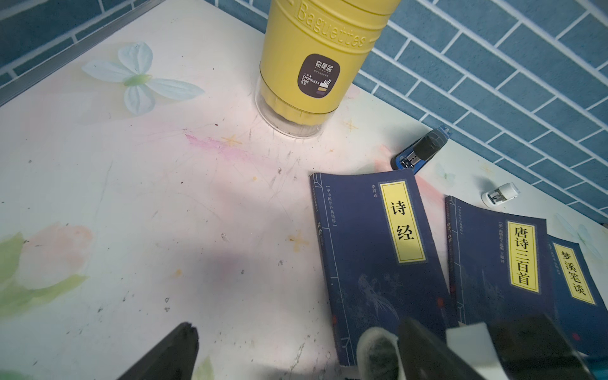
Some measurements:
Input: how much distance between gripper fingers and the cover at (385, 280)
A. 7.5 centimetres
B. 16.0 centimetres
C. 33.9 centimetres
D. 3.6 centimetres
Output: B
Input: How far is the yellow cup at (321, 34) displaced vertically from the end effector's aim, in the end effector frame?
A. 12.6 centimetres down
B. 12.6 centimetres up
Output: B
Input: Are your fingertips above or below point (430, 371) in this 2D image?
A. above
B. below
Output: A
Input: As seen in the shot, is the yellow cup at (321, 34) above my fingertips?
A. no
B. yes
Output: B
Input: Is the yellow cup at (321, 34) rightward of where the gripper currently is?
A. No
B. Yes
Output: B
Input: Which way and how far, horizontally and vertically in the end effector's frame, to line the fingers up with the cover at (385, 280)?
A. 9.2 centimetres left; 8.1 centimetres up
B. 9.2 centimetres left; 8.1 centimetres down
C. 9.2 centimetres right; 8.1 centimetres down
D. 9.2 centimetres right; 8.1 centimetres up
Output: C
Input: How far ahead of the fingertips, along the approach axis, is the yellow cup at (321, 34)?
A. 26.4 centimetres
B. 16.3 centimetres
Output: B
